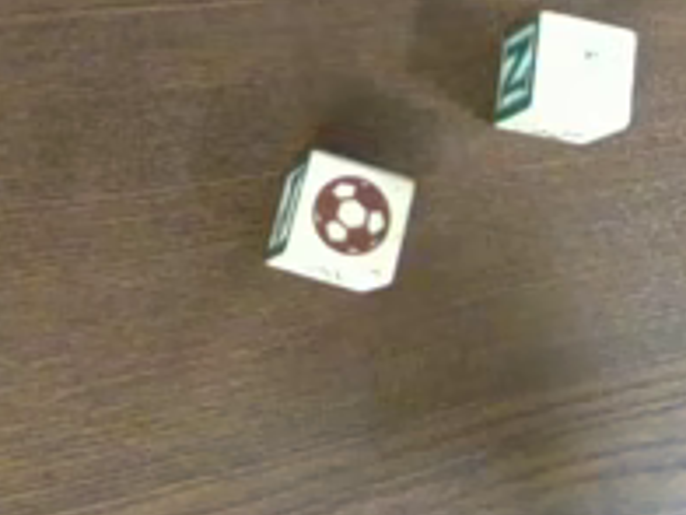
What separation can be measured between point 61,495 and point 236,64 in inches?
5.19

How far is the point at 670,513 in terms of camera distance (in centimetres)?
35.7

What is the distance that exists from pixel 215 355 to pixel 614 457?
12.4 cm

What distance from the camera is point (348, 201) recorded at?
1.011ft

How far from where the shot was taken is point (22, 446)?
0.31 metres

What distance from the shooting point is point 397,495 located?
335 mm

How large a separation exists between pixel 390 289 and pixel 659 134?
0.10 metres

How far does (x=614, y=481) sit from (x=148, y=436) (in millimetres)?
140

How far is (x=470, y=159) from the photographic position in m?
0.35

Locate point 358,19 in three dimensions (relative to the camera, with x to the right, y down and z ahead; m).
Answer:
(0.004, -0.074, 0.347)

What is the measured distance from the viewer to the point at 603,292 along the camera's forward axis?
0.36 m

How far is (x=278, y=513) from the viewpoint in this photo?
1.068 ft

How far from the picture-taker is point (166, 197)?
0.33 m

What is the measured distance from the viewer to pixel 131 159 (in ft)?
1.06

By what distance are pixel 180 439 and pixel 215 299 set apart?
40 millimetres

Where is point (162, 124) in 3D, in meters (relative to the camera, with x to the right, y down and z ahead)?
(-0.053, -0.039, 0.328)

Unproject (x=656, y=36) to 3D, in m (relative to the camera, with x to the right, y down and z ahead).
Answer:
(0.102, -0.073, 0.374)
